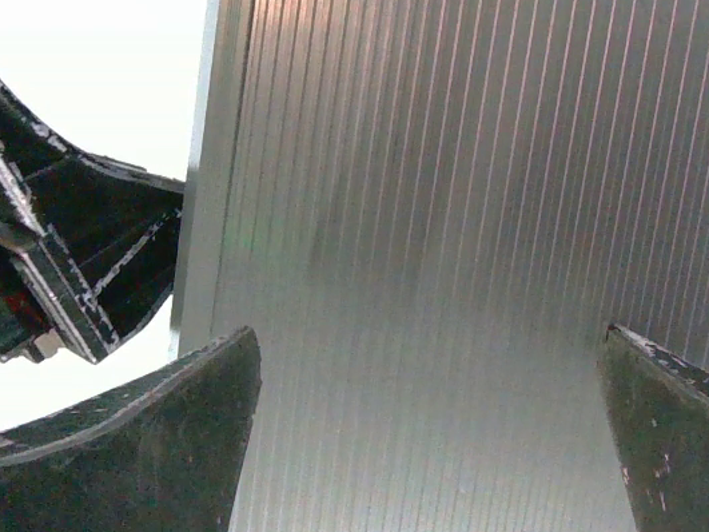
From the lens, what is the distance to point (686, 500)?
9.1 centimetres

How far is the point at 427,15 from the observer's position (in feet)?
0.504

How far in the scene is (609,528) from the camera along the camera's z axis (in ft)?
0.470

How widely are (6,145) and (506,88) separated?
0.136 metres

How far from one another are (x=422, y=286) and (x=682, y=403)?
0.079 meters

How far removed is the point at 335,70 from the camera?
16.3 cm

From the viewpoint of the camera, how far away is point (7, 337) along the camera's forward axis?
0.615ft

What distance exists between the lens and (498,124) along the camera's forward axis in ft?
0.489

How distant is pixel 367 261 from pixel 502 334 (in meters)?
0.043

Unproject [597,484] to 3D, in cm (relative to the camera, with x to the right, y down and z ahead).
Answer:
(6.4, 5.8, 14.4)

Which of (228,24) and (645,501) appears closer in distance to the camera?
(645,501)

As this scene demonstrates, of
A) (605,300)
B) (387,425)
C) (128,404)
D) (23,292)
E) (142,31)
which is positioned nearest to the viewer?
(128,404)

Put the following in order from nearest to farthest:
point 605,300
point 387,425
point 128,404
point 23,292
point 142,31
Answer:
point 128,404 < point 605,300 < point 387,425 < point 23,292 < point 142,31

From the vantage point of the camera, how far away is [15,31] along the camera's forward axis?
1.090ft

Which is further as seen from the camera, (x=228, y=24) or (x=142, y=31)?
(x=142, y=31)

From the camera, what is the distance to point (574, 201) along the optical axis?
0.472ft

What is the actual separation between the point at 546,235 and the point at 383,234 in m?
0.045

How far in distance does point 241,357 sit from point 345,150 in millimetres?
65

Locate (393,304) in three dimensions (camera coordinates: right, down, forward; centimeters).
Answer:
(1.1, 1.1, 16.3)

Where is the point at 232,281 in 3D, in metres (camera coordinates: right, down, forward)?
(-0.036, 0.005, 0.179)

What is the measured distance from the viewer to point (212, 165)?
178 mm

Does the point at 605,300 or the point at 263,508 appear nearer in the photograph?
the point at 605,300

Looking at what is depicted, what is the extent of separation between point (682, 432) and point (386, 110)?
109 millimetres
